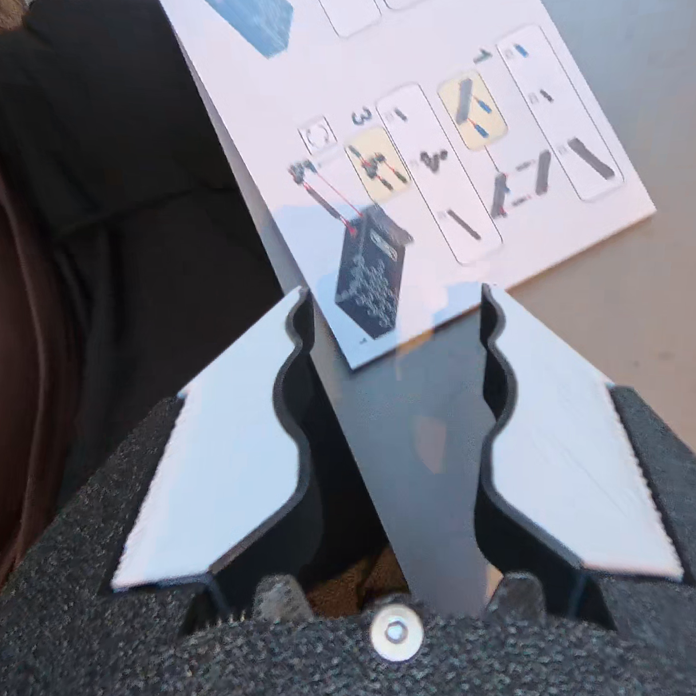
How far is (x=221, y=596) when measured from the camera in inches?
2.59

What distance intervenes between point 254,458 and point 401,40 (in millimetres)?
166

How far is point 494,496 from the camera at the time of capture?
0.070 metres

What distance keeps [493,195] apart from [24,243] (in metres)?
0.245

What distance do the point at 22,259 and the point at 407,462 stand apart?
0.750 feet

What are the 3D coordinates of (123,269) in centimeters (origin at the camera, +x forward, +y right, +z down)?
(28.8, -12.8, -4.6)

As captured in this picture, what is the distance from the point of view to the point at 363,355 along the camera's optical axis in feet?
0.553

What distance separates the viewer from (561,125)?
162mm

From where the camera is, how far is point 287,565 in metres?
0.074

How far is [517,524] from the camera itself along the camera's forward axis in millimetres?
66

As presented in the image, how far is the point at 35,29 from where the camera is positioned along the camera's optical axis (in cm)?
32.3

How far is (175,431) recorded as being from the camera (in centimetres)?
8.8

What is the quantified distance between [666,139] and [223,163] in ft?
0.806

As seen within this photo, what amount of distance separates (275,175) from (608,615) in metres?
0.165

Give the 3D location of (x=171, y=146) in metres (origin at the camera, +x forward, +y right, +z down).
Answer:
(0.298, -0.105, -0.125)

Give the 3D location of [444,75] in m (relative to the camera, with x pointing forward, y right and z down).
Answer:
(0.168, 0.038, -0.102)

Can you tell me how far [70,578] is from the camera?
66 mm

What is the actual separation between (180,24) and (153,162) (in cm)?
12.8
